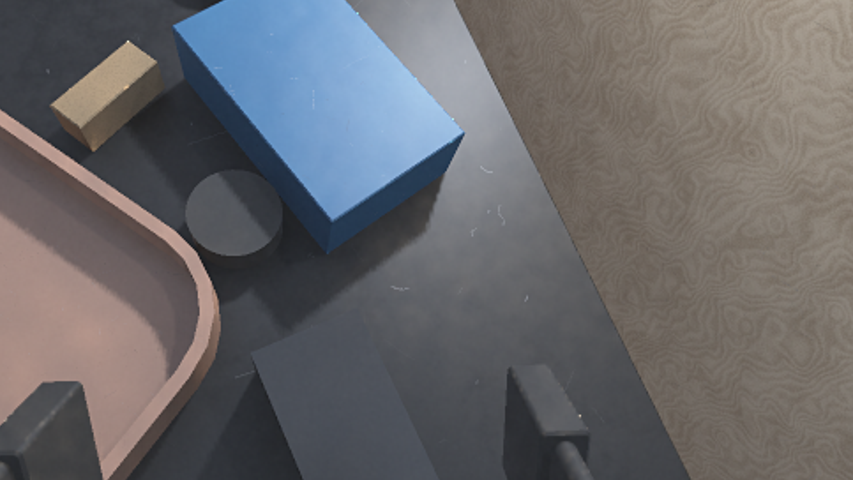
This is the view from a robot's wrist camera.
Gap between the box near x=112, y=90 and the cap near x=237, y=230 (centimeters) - 6.3 centimetres
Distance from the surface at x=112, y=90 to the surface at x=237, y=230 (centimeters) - 9.9 centimetres
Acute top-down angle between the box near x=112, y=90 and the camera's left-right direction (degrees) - 55°
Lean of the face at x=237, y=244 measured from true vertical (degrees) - 90°
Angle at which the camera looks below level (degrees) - 64°
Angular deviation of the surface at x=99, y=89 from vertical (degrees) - 90°
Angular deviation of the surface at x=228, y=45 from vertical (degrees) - 90°
